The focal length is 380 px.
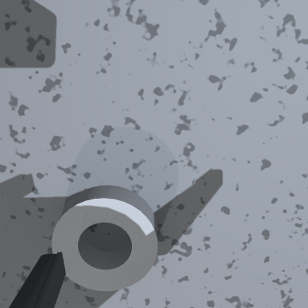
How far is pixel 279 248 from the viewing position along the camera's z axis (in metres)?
0.25

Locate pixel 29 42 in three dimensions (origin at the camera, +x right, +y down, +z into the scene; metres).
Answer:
(-0.069, -0.062, 0.209)

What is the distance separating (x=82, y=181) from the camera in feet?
0.77

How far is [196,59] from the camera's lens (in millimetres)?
210

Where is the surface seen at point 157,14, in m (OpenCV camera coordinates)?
(0.002, -0.077, 0.203)

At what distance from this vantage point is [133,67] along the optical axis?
0.697 feet

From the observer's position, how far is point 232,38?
20.7 cm

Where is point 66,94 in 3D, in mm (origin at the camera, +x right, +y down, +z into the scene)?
(-50, -34, 217)

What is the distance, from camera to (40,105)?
0.22 meters

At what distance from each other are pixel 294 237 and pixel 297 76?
106mm

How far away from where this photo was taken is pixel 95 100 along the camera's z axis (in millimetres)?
218

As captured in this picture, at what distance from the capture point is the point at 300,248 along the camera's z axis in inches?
9.78

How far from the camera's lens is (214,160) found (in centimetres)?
22.9
